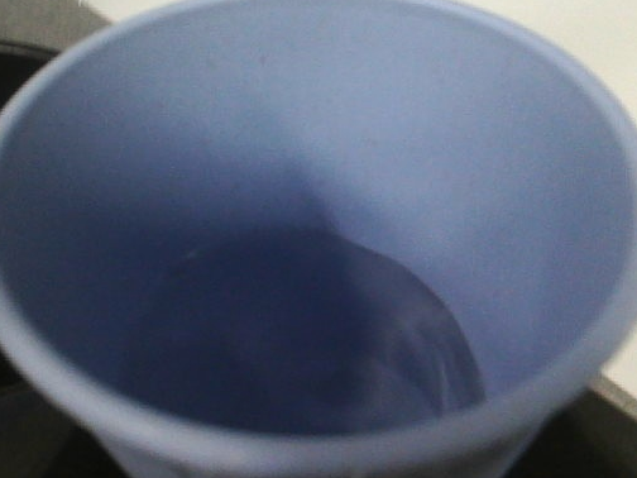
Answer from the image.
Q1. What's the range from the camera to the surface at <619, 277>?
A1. 6.5 centimetres

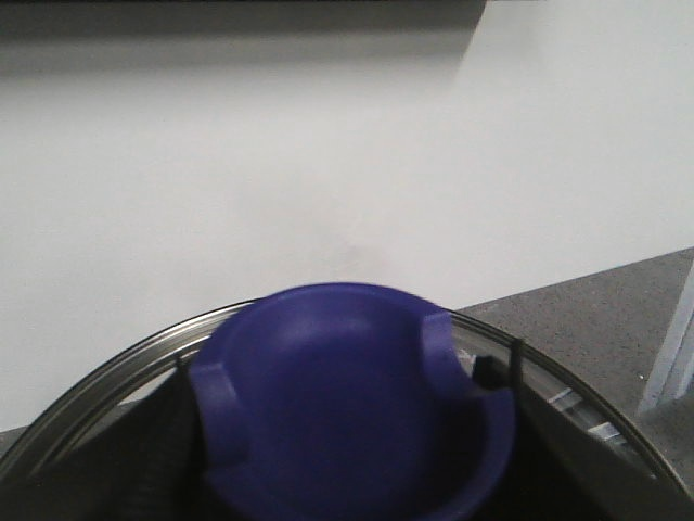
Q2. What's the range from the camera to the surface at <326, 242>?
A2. 43.4 centimetres

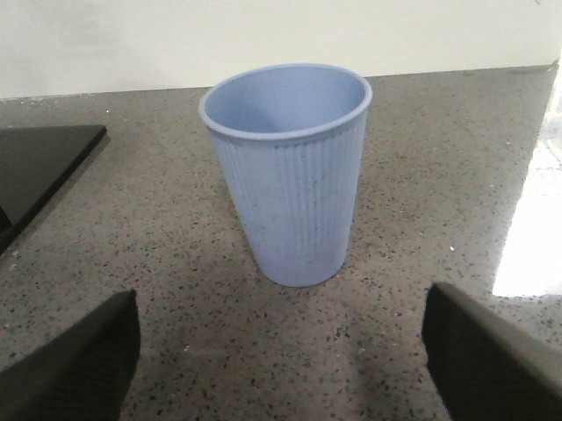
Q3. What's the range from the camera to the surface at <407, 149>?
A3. 35.5 centimetres

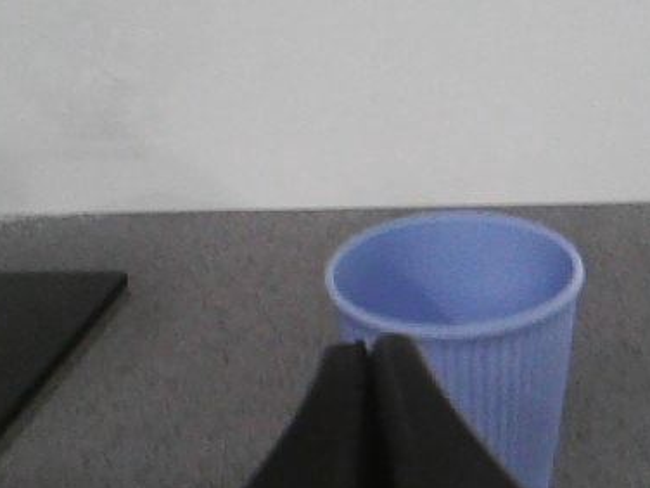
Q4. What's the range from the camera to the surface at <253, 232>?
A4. 55.5 centimetres

